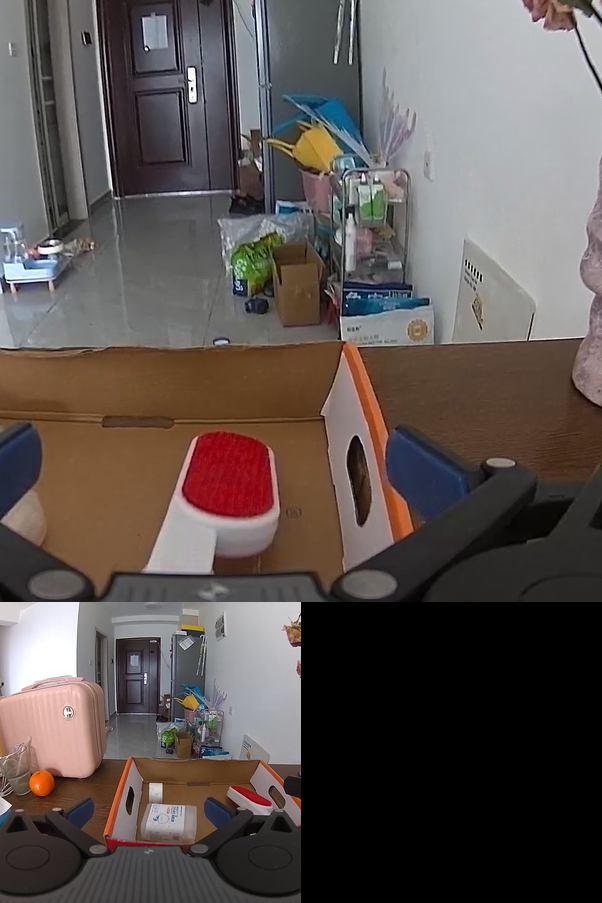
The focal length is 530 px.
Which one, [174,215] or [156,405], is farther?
[174,215]

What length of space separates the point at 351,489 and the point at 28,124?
11.027 ft

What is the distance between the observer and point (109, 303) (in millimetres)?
2516

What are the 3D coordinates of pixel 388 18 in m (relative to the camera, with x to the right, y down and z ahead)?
(0.411, -1.187, 2.024)

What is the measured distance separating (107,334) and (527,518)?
2.309m

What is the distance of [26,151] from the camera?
291.1 cm

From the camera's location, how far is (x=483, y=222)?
130.6 cm

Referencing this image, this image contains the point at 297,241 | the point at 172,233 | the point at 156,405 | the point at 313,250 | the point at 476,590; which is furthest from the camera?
the point at 172,233

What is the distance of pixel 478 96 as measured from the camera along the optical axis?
49.06 inches

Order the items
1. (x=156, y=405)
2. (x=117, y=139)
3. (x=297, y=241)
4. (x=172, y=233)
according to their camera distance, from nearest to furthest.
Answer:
(x=156, y=405) → (x=297, y=241) → (x=172, y=233) → (x=117, y=139)

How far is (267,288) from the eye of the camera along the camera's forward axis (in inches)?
99.19

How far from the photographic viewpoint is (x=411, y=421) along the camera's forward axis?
417 mm

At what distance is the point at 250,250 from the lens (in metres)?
2.506

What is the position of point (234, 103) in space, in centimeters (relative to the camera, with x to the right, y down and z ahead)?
(-54.0, -170.3, 436.8)

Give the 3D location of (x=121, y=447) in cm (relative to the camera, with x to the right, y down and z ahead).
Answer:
(-13.3, 11.1, 37.4)

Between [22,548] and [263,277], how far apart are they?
2449 millimetres

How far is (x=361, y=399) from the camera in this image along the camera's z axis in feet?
1.083

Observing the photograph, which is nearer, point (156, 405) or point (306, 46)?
point (156, 405)

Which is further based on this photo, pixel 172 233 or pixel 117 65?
pixel 117 65

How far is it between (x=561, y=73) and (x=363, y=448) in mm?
863

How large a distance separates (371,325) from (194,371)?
50.97 inches

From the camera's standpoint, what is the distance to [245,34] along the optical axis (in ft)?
13.577

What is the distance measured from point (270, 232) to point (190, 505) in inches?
96.20
